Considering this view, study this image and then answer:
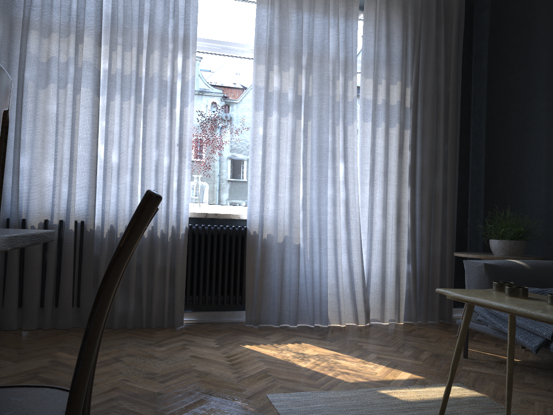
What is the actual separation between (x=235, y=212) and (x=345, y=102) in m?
1.25

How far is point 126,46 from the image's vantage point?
3346 millimetres

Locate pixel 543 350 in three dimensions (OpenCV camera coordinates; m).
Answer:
(1.28, 0.65, 2.30)

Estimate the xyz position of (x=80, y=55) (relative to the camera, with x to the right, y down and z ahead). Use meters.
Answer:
(-1.34, -1.09, 3.28)

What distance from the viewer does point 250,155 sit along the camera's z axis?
3621 mm

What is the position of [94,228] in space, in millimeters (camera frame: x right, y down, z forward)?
(-1247, 90, 3286)

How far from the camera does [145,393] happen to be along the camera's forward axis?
2104 mm

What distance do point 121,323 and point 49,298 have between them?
1.64 feet

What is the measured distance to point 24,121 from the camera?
3242 mm

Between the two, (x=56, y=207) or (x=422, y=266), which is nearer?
(x=56, y=207)

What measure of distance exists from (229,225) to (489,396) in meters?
2.17

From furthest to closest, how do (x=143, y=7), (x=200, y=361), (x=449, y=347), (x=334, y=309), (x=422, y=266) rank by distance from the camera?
1. (x=422, y=266)
2. (x=334, y=309)
3. (x=143, y=7)
4. (x=449, y=347)
5. (x=200, y=361)

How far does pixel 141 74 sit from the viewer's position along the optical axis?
3369mm

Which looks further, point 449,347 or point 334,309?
point 334,309

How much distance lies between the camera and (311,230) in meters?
3.70

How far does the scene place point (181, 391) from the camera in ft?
7.05

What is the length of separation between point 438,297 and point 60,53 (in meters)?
3.41

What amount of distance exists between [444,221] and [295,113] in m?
1.58

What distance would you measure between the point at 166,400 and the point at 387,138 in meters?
2.70

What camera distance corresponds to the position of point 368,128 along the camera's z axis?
3864mm

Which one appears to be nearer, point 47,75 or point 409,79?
point 47,75

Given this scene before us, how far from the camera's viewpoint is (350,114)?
3.78 metres

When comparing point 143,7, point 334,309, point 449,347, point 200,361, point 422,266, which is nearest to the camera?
point 200,361
